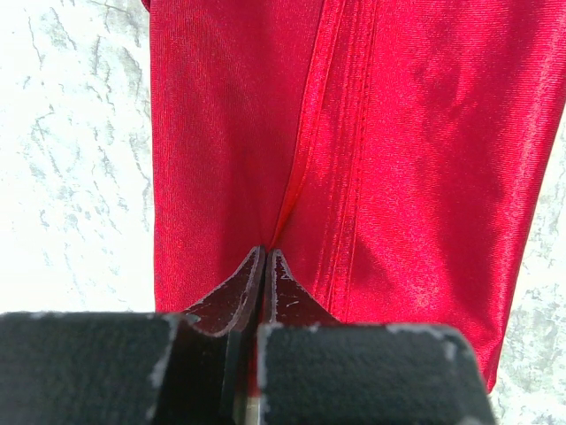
- What's the along-axis gap between the gripper tips and the cloth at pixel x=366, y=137? Reply in plain English.
- For the fingertips to be even with the cloth, the arm must advance 26 mm.
- Is the cloth right of the gripper or left of it? Reply in plain English.
- Measured against the claw, the cloth lies right.
